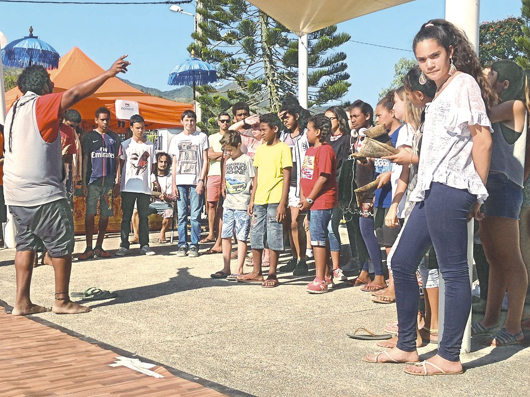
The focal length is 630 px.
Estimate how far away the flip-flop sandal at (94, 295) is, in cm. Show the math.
Edge pixels: (71, 296), (117, 293)
Real size ≈ 39.7 cm
Size in the image = sqrt((117 - 71)^2 + (296 - 293)^2) = 46 px
Depth = focal length * real size / size in the image = 630 * 39.7 / 46 = 543.7 cm
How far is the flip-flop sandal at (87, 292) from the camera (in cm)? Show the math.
Edge pixels: (70, 296), (102, 289)
Real size ≈ 28.5 cm
Size in the image = sqrt((102 - 70)^2 + (296 - 289)^2) = 33 px
Depth = focal length * real size / size in the image = 630 * 28.5 / 33 = 544.1 cm
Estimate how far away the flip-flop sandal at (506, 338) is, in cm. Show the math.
Edge pixels: (482, 341), (524, 337)
Real size ≈ 25.2 cm
Size in the image = sqrt((524 - 482)^2 + (341 - 337)^2) = 42 px
Depth = focal length * real size / size in the image = 630 * 25.2 / 42 = 378.0 cm
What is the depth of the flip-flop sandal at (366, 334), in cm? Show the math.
Edge pixels: (346, 334), (391, 334)
Real size ≈ 28.8 cm
Size in the image = 391 - 346 = 45 px
Depth = focal length * real size / size in the image = 630 * 28.8 / 45 = 403.2 cm
